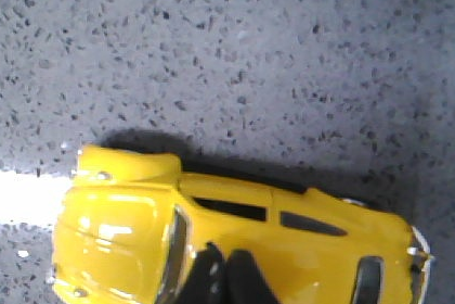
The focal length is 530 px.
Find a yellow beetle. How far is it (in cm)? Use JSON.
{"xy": [343, 264], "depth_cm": 13.6}
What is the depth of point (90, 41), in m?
0.163
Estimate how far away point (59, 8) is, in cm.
16.2
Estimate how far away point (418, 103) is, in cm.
16.4
